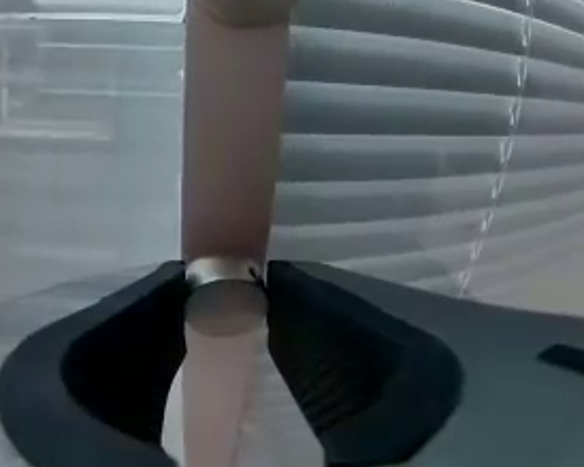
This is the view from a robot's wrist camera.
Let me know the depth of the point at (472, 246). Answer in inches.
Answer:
8.4in
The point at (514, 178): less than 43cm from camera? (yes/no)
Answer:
yes
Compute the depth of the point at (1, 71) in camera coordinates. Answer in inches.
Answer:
3.1in
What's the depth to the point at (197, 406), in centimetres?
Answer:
15.4cm
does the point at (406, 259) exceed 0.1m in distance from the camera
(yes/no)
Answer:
yes
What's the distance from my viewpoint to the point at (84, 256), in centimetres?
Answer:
13.2cm
